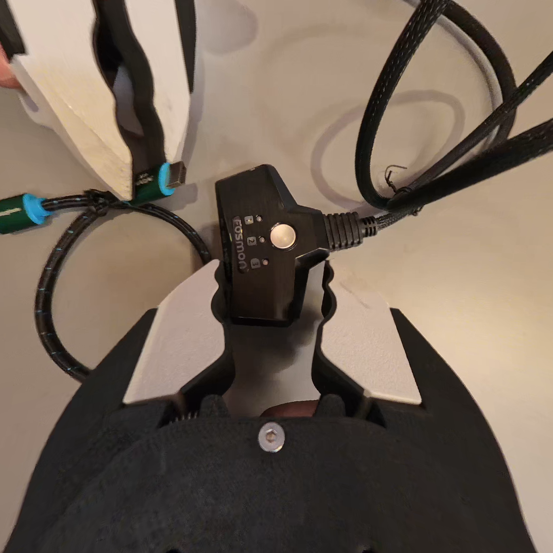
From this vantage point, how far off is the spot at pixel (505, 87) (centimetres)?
Approx. 16.1 centimetres.

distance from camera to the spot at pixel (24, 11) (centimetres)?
Approx. 7.5 centimetres.

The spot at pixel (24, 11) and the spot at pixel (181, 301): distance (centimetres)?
Approx. 10.7 centimetres.

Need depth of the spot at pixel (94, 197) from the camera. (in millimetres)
Approx. 144 millimetres.

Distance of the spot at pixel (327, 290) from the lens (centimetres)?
Approx. 10.1 centimetres.

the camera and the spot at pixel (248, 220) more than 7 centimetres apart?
Yes.

